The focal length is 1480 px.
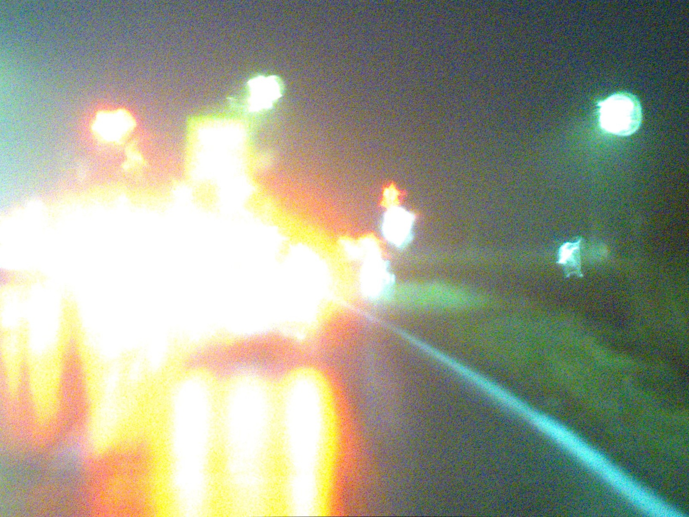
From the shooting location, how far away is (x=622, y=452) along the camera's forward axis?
1003 centimetres

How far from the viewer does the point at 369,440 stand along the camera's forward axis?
10.4m

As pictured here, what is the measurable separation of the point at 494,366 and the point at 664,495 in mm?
8684

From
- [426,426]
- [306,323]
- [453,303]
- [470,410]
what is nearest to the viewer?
[426,426]

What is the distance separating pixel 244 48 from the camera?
2652 inches

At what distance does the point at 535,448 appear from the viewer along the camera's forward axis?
10.1 meters

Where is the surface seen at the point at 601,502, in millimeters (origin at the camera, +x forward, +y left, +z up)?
(8266, -1441, -1359)

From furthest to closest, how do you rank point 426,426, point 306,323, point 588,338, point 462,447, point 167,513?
point 588,338 > point 306,323 > point 426,426 > point 462,447 > point 167,513

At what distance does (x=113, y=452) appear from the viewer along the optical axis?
9815 mm

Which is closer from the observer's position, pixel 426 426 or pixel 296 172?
pixel 426 426

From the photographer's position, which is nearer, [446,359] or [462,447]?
[462,447]

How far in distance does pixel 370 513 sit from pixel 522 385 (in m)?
7.19

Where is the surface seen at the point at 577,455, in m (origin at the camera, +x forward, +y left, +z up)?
(10.08, -1.59, -1.34)

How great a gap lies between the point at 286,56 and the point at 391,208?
872cm

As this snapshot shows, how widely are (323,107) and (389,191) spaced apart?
215 inches

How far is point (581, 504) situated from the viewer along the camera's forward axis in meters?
8.17

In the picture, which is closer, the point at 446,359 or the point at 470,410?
the point at 470,410

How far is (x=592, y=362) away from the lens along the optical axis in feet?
57.5

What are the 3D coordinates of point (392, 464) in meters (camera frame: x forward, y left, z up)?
(9.28, -0.30, -1.29)

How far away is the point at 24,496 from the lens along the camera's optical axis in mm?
8353

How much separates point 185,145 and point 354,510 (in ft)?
198

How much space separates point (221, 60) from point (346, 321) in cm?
5201

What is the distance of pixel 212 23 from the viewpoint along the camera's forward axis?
220ft
